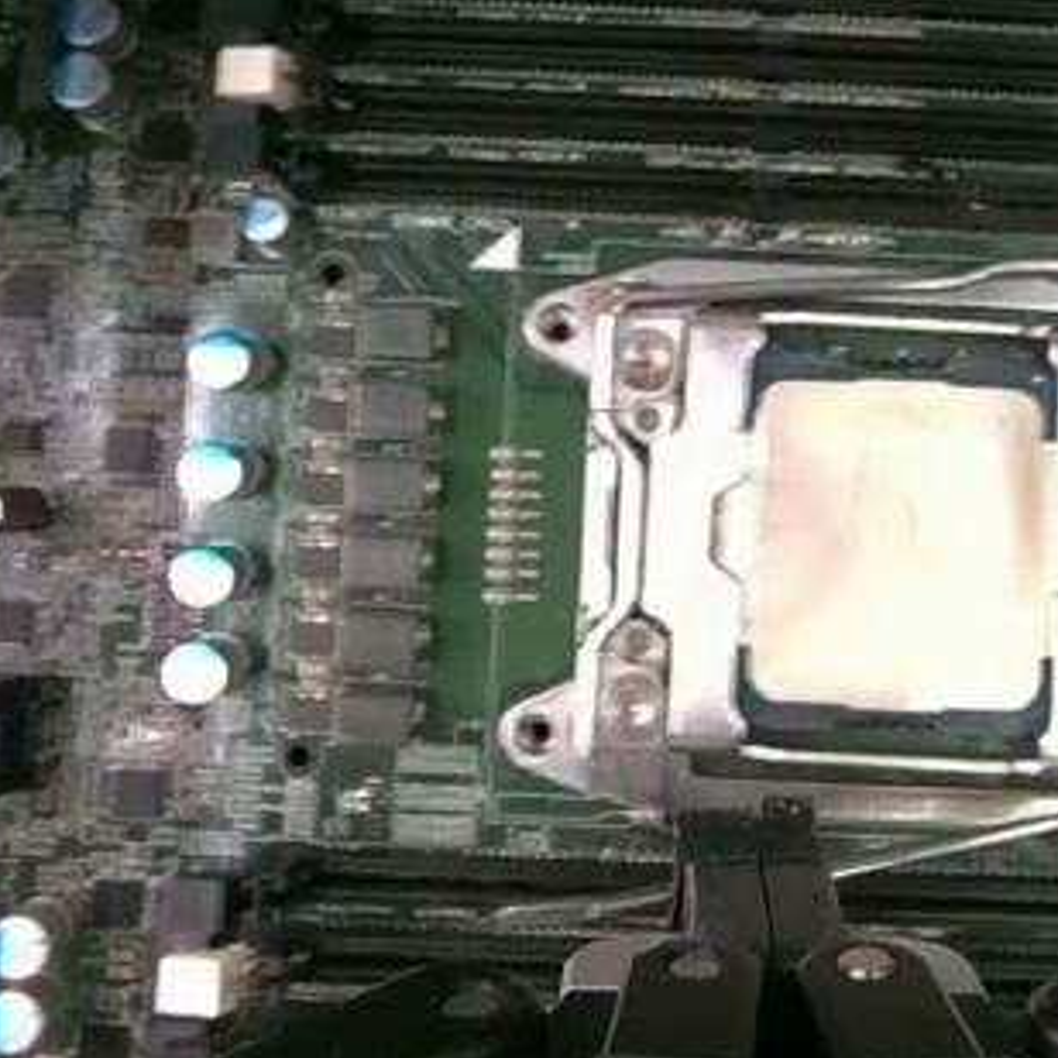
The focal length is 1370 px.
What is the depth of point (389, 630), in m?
0.179
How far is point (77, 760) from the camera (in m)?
0.184
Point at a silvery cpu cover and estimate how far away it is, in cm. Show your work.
Pixel: (671, 530)
Edge pixels: (879, 276), (879, 822)
Size in the image = 822 - 276 = 546 px
True size ~ 7.4 cm
Depth = focal length * true size / size in the image = 1370 * 7.4 / 546 = 18.6 cm
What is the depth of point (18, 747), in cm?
17.9
